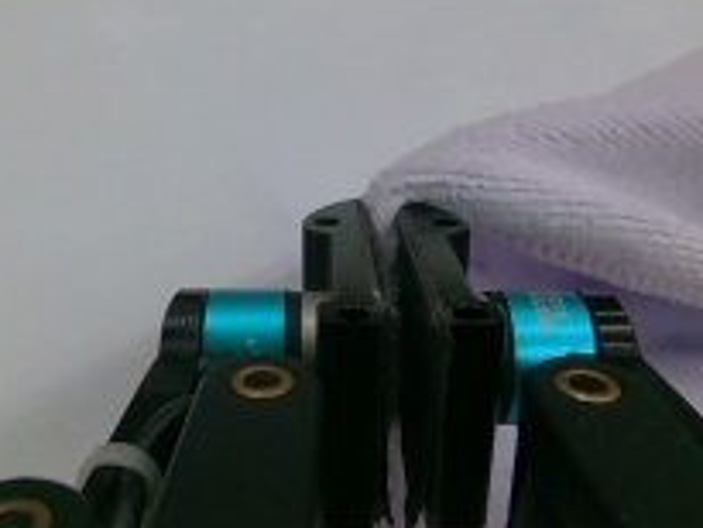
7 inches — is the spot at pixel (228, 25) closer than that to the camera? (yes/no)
no
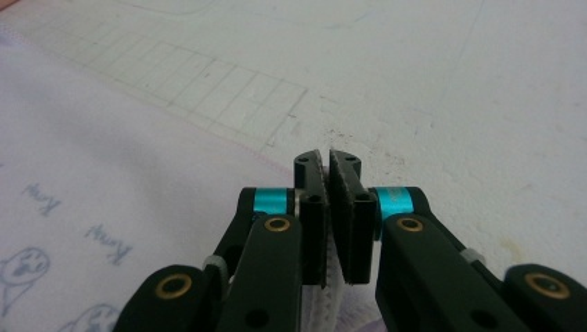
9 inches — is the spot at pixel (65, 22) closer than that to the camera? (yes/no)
no
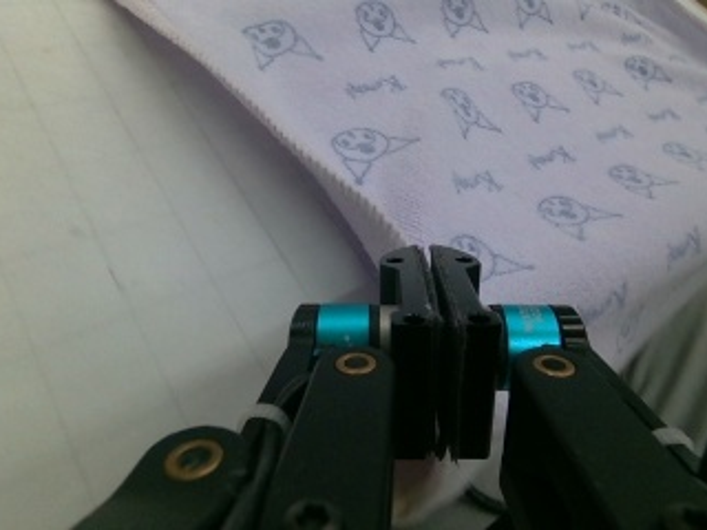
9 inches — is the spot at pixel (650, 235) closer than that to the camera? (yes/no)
yes
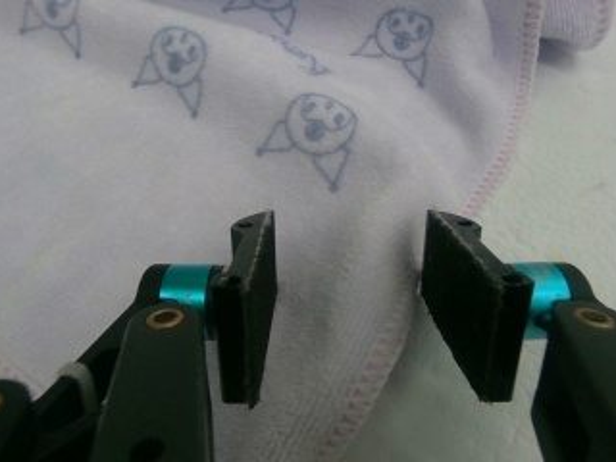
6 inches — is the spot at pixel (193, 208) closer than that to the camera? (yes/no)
yes
